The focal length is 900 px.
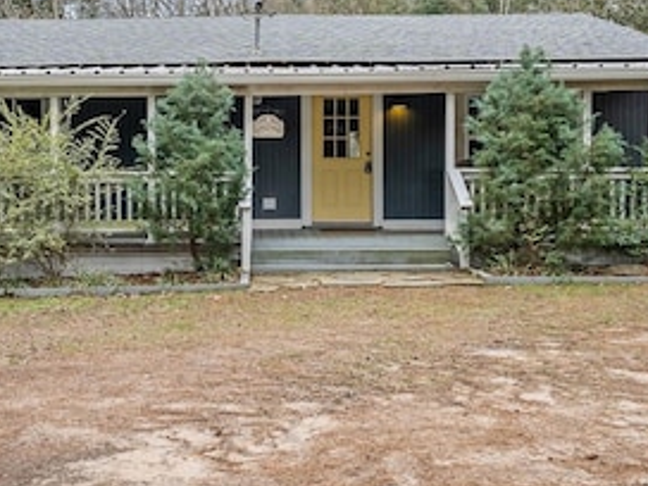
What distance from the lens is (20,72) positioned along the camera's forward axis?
437 inches

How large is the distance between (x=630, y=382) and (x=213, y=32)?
10069 mm

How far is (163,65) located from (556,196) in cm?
536

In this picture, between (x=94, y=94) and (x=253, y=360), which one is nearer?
(x=253, y=360)

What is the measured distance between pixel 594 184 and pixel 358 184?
3556mm

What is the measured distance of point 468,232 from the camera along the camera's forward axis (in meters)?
10.6

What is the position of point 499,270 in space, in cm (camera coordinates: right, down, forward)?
(195, 30, 1048)

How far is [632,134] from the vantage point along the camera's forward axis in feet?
42.0

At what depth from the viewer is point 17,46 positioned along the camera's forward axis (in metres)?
13.1

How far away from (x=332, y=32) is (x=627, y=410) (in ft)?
33.9

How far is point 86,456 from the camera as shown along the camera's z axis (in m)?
3.96

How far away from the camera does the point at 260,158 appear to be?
1264cm

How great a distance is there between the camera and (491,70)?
11.4 meters

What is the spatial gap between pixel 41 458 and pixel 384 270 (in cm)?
742

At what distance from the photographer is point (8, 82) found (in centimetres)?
1116

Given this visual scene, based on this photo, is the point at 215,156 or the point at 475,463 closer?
the point at 475,463

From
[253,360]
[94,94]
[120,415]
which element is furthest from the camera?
[94,94]

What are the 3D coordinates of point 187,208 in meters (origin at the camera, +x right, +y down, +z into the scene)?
(-1.52, -0.38, 9.76)

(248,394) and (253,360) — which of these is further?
(253,360)

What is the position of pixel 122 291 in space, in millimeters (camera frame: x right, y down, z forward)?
(-2201, 529, 9593)

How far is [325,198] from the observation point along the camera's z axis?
12765 millimetres

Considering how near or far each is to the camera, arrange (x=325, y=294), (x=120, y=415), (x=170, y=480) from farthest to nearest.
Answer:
(x=325, y=294) → (x=120, y=415) → (x=170, y=480)

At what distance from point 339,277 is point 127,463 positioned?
6720 mm
